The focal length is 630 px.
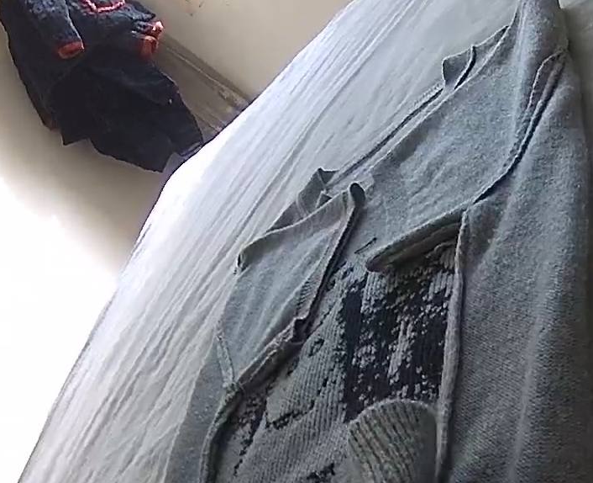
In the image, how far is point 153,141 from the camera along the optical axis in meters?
2.592

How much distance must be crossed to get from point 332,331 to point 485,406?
0.483 ft

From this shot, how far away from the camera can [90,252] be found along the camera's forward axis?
97.08 inches

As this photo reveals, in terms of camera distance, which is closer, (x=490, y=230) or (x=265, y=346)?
(x=490, y=230)

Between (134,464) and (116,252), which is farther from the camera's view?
(116,252)

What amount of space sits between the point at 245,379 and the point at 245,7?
255.5cm

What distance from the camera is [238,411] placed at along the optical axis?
368 millimetres

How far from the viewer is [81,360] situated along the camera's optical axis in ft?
4.718

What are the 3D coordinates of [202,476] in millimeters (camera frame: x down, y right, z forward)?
(130, -56, 334)

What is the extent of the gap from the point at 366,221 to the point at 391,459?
261mm

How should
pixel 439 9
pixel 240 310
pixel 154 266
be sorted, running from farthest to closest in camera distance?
1. pixel 154 266
2. pixel 439 9
3. pixel 240 310

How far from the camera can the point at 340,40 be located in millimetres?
1126

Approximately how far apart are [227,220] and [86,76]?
195.6 centimetres

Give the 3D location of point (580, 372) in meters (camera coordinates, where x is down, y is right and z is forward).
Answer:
(0.034, 0.077, 0.154)

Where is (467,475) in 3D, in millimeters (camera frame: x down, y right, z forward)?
(63, 46, 157)

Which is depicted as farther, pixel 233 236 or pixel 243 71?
pixel 243 71

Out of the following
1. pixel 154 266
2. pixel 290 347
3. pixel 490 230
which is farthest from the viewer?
pixel 154 266

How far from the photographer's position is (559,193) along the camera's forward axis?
0.212 metres

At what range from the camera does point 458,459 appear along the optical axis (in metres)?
0.169

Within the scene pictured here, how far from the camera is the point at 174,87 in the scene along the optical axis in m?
2.589

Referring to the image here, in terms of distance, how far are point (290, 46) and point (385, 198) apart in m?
2.484

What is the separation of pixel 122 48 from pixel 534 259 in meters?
2.602

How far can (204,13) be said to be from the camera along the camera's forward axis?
270.6 centimetres
